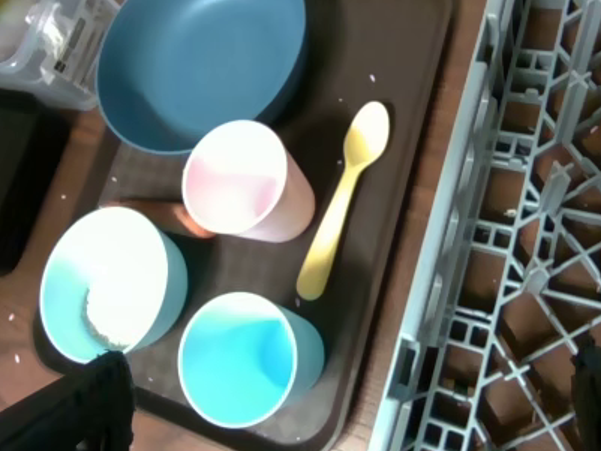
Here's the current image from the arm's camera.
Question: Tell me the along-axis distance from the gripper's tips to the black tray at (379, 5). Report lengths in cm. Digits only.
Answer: 38.5

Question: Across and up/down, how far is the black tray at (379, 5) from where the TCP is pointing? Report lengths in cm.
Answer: 2.9 to the right and 6.1 up

